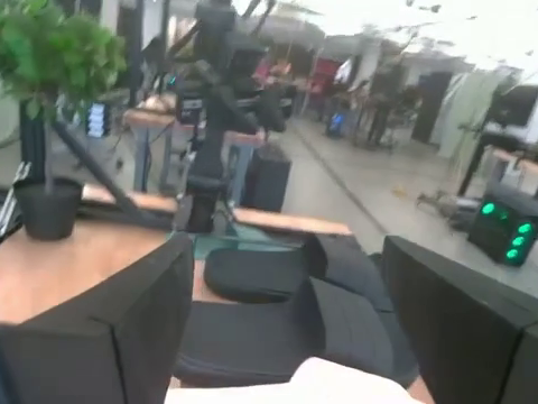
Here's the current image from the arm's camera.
tip-to-black slide at (249,341) offset (millimetres; count right and up and forward as positive):
(-14, -171, 158)
